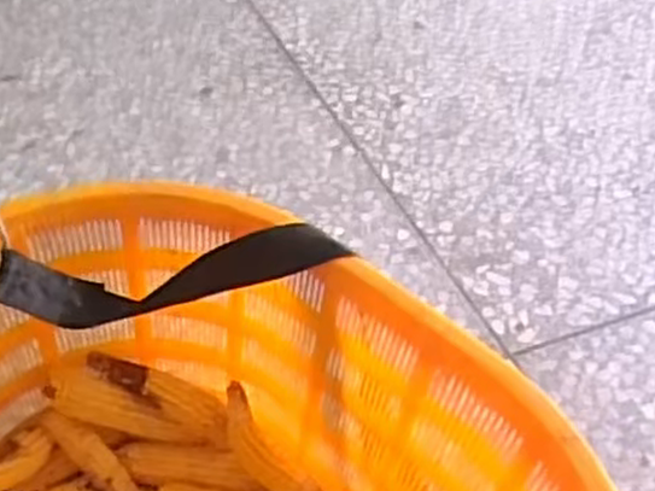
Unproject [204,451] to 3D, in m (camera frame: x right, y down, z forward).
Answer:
(-0.130, 0.217, 0.967)

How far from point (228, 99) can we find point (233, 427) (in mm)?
715

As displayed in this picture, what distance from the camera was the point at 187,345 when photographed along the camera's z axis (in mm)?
973

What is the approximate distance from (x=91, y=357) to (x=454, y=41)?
3.307 feet

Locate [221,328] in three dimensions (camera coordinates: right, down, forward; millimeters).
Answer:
(-109, 86, 943)

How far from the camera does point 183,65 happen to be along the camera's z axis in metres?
1.587

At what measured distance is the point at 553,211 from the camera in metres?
1.356

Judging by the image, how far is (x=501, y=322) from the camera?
3.935 feet

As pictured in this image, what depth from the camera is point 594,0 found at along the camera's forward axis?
1835 mm

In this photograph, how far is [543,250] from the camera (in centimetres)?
129.8

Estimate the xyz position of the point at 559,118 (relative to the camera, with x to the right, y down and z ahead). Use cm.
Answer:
(37.4, -20.6, 152.7)

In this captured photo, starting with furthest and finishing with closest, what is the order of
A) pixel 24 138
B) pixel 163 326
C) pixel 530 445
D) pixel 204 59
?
1. pixel 204 59
2. pixel 24 138
3. pixel 163 326
4. pixel 530 445

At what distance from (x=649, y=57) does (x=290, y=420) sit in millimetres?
1101

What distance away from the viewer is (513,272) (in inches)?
49.88

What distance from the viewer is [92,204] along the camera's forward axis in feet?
2.812

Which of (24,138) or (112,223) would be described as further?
(24,138)

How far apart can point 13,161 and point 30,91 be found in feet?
0.618

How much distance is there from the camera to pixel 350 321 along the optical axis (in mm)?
815

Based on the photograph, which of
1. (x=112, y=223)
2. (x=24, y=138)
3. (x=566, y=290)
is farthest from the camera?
(x=24, y=138)

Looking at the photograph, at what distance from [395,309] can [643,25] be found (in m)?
1.229

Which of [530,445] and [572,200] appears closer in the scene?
[530,445]

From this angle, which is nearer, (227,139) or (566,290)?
(566,290)

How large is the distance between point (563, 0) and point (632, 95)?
0.340 metres
